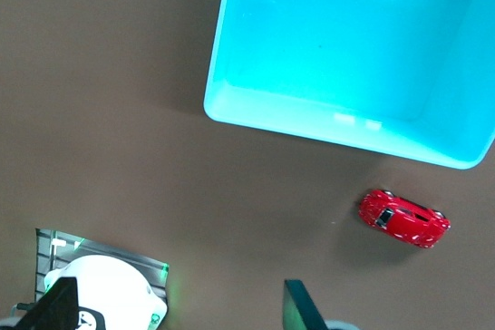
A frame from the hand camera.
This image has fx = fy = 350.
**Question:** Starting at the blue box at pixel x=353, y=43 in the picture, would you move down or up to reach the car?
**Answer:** Down

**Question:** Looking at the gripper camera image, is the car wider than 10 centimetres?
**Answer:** No

